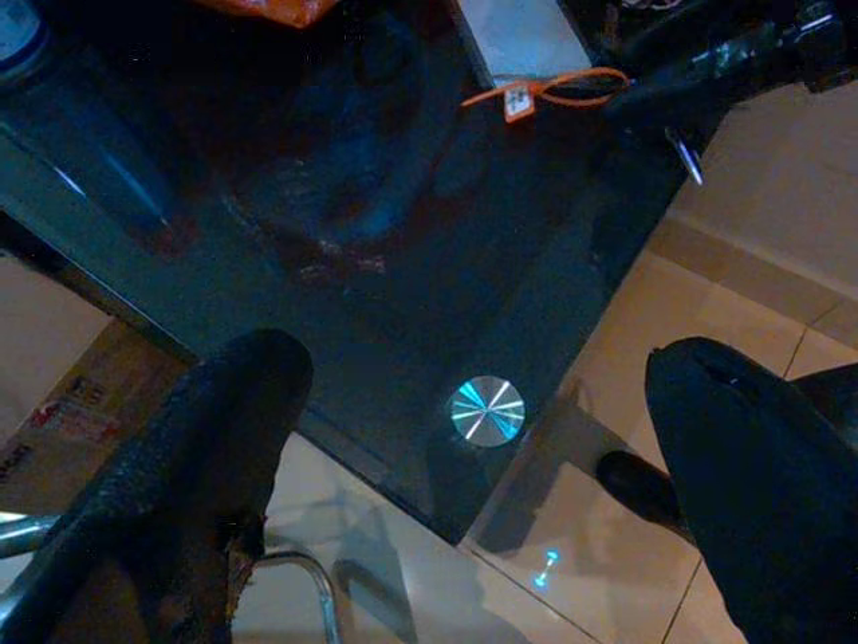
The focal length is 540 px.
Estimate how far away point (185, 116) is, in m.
0.287
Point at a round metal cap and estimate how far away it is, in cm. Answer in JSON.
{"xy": [487, 408], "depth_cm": 21.1}
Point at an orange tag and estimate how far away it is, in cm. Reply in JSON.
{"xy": [519, 103], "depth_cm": 25.9}
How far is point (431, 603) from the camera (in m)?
0.706
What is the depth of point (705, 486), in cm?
8.1
